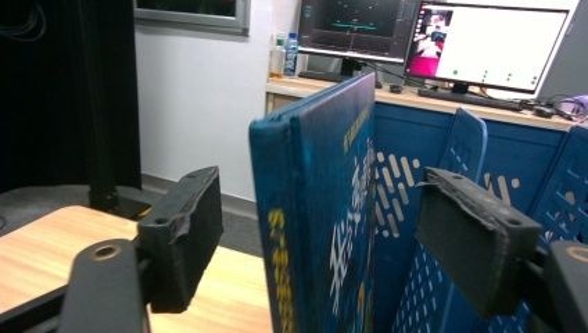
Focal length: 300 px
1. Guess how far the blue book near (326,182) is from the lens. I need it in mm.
about 89 millimeters
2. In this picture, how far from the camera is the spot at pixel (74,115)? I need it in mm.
about 1368 millimeters
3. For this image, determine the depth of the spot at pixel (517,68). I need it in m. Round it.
about 1.45 meters
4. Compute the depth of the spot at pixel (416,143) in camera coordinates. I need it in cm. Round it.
about 27 centimeters
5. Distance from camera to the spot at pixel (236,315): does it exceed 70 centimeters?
nope
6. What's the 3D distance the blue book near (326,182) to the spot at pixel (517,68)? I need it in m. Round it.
about 1.81 meters
